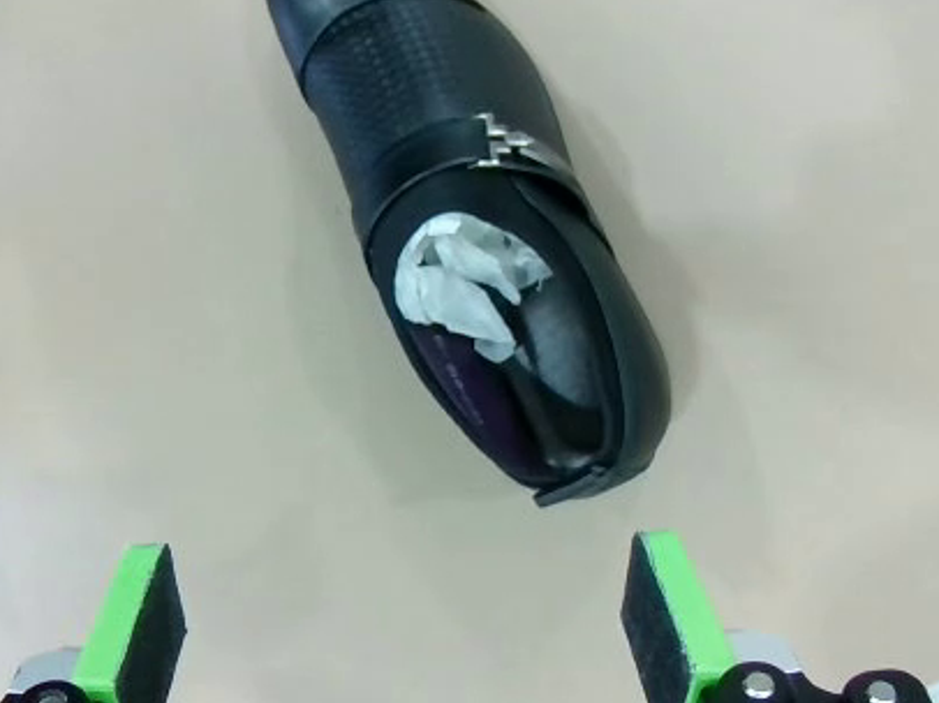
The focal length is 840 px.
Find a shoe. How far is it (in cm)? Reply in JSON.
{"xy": [507, 294], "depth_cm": 29.8}
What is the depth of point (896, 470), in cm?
31.2
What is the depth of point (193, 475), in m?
0.454
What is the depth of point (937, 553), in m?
0.308
